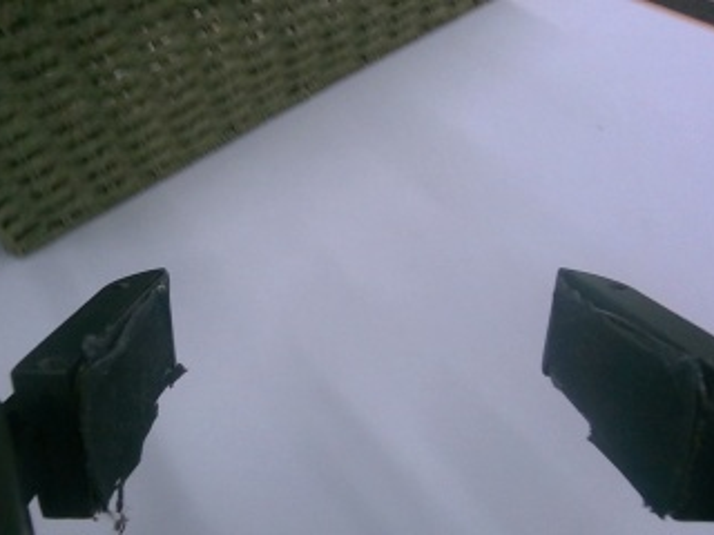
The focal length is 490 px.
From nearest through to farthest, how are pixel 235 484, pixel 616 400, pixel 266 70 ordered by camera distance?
pixel 616 400, pixel 235 484, pixel 266 70

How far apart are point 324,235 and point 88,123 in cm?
12.6

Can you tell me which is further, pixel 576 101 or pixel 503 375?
pixel 576 101

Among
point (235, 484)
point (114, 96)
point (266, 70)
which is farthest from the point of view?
point (266, 70)

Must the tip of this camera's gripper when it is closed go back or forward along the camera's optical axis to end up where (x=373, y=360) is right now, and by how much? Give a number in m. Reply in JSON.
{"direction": "forward", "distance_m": 0.096}

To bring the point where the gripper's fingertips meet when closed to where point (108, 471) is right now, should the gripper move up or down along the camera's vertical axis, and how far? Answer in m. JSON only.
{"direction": "down", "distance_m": 0.023}

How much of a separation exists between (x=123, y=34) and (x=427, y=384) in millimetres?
201

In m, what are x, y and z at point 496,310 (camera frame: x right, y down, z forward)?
(0.061, 0.019, 0.220)

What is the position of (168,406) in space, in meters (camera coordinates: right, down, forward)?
(-0.080, 0.059, 0.200)

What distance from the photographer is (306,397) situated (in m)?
0.200

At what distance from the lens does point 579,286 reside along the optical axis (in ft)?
0.292

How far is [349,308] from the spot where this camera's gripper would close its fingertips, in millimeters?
111

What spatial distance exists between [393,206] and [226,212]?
8.9 cm

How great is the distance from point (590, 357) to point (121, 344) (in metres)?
0.076

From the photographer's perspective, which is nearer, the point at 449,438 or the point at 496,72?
the point at 449,438

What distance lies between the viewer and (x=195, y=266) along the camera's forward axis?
23.8 cm

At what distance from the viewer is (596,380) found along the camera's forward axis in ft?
0.274

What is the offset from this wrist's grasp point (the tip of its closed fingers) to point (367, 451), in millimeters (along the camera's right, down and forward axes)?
(4, 64, 74)

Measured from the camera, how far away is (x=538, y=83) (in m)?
0.309

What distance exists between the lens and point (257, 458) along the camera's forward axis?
0.614 feet

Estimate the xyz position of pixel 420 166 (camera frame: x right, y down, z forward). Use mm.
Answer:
(35, -56, 273)

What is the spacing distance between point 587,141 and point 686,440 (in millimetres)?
245

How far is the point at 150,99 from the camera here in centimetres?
23.5

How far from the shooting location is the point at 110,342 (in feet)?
0.229

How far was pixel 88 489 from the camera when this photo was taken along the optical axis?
6.4cm

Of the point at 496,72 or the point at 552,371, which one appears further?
the point at 496,72

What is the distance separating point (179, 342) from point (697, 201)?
0.853ft
